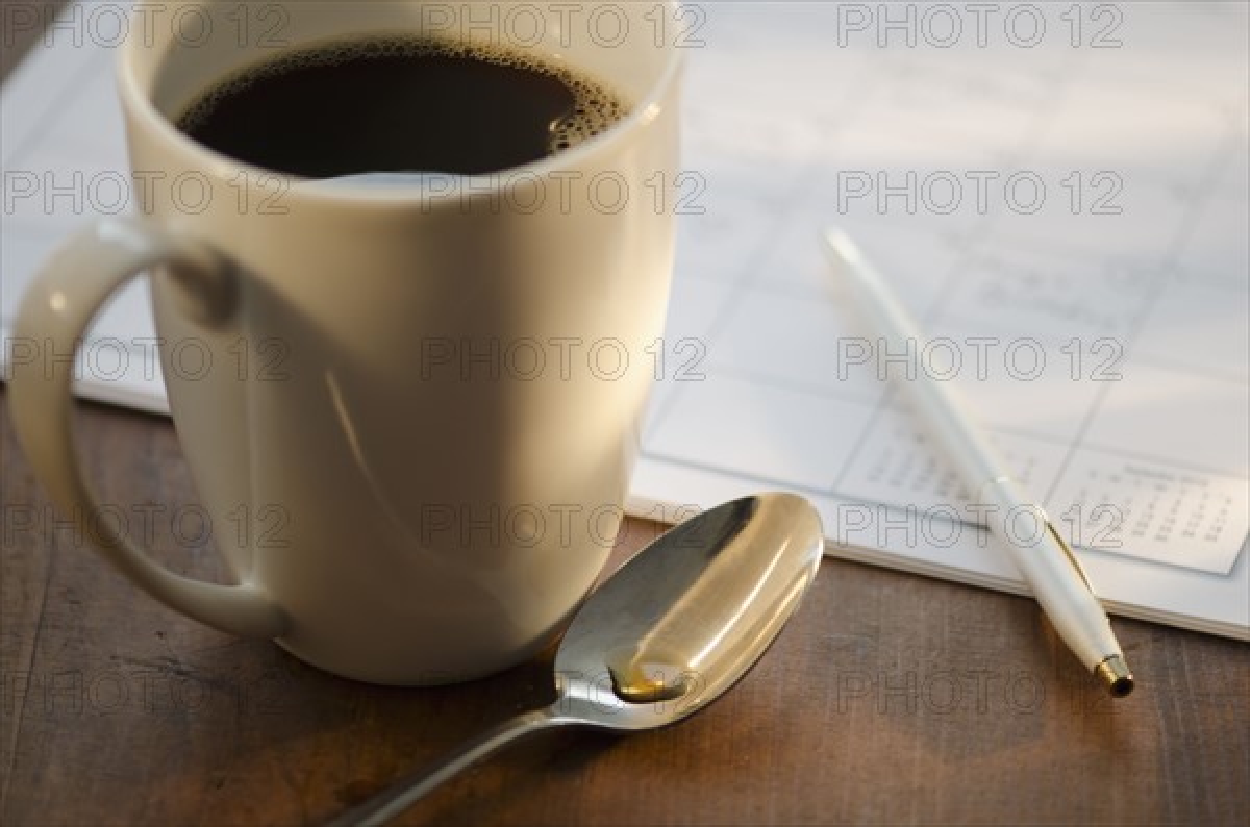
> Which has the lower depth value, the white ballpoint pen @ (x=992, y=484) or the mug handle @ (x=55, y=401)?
The mug handle.
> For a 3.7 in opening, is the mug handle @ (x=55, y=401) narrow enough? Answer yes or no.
Yes.
